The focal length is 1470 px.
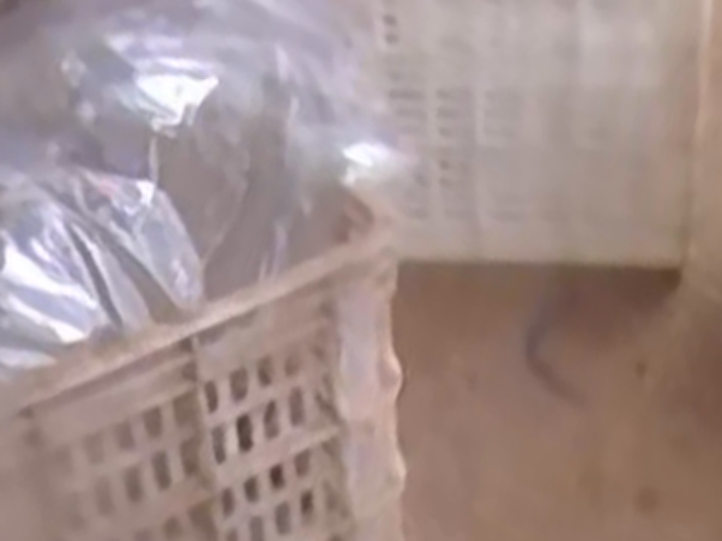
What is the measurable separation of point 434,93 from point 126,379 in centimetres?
51.2

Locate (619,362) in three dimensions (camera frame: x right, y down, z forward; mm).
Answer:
(200, 71, 1139)

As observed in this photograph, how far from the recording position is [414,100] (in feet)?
3.899

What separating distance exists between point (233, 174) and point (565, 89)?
37.1 cm

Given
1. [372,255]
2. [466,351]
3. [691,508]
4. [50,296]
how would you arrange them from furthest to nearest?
[466,351] → [691,508] → [372,255] → [50,296]

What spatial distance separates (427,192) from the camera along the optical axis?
123.5cm

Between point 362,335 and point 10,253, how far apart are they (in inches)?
8.04

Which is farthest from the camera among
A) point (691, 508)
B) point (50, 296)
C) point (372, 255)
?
point (691, 508)

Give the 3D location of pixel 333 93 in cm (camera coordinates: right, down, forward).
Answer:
(-1.9, -11.9, 99.0)

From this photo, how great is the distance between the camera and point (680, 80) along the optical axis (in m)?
1.151

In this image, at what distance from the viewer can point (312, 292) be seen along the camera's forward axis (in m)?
0.812

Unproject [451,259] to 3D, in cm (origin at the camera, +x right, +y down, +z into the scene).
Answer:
(7.8, -1.0, 126.6)

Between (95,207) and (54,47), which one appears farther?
(54,47)

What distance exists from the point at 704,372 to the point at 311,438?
40.3 centimetres

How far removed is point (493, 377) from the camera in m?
1.169

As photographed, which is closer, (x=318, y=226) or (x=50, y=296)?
(x=50, y=296)

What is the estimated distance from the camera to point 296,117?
3.072ft

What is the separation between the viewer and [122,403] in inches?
29.95

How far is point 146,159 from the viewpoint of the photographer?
813 millimetres

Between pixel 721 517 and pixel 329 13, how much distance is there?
44.2cm

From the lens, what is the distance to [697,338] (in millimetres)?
1187

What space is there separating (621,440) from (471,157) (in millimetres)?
256

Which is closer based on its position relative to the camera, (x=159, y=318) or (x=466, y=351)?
(x=159, y=318)
